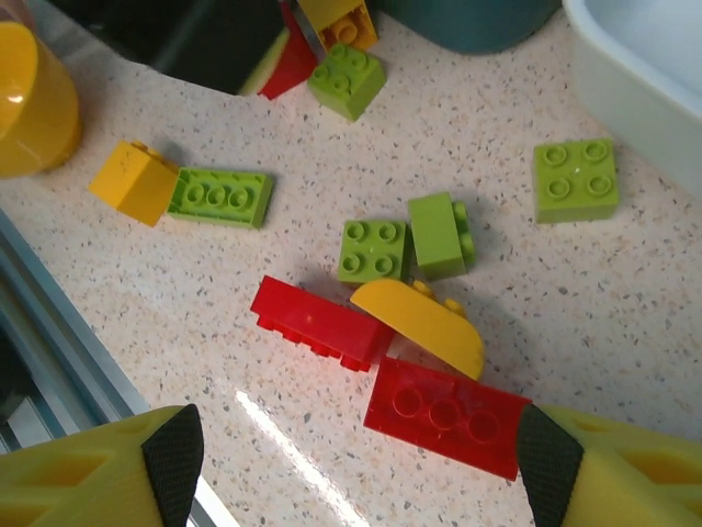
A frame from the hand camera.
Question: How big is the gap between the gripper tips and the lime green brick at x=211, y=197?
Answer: Something like 203 mm.

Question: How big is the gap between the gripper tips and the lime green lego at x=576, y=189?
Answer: Something like 150 mm.

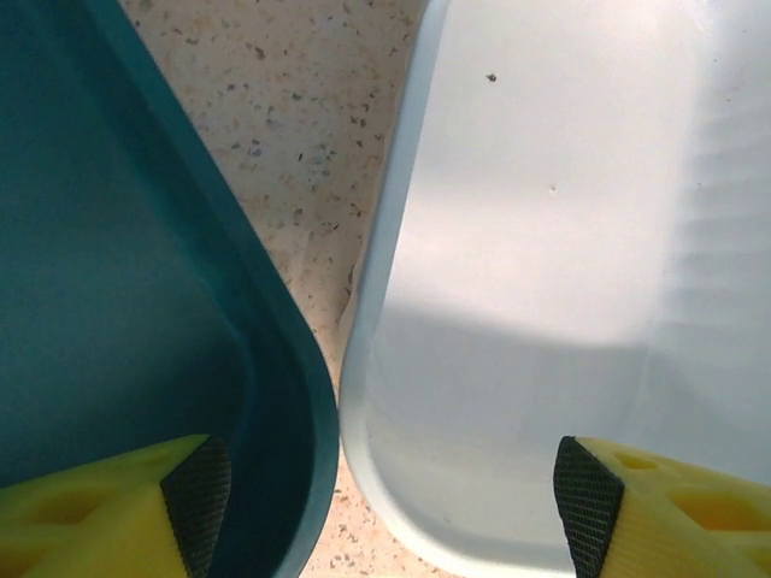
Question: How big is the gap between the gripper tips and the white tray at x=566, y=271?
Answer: Something like 131 mm.

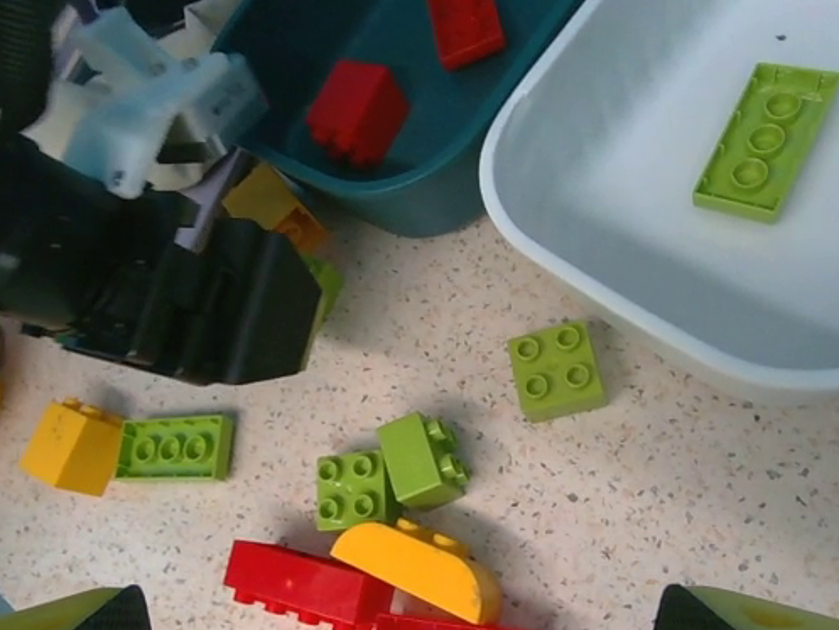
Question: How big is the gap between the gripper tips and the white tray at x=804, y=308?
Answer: Something like 223 mm.

